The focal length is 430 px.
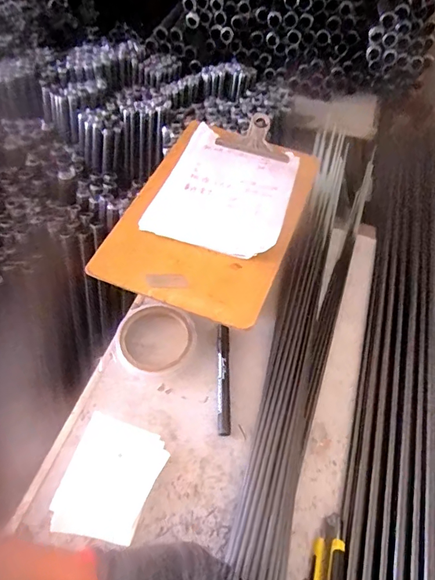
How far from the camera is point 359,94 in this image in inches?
33.08

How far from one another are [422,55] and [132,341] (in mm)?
709

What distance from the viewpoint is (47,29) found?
91.0 cm

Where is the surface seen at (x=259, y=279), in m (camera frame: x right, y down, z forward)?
(0.045, -0.011, 0.460)

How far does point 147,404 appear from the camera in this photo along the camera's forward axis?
0.50 metres

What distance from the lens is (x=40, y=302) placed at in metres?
0.71

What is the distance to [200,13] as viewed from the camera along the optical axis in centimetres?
80.9

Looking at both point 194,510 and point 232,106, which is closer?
point 194,510

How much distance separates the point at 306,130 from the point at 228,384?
543mm

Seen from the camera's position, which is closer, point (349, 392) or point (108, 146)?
point (349, 392)

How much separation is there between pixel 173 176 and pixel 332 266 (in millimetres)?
251

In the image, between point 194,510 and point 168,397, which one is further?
point 168,397

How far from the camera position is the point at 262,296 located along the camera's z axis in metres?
0.45

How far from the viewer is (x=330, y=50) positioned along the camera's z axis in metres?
0.78

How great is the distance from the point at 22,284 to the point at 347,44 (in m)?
0.69

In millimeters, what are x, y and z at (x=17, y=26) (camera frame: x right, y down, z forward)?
(-405, -533, 911)

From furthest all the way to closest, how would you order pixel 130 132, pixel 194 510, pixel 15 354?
pixel 130 132 → pixel 15 354 → pixel 194 510

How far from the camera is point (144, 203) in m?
0.52

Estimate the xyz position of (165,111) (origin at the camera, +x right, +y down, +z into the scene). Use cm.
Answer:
(-8.9, -30.5, 75.6)

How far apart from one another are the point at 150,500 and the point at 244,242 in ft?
0.96

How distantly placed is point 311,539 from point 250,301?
0.816 ft

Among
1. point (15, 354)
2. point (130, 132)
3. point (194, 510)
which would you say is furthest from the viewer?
point (130, 132)

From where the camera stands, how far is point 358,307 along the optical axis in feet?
1.87
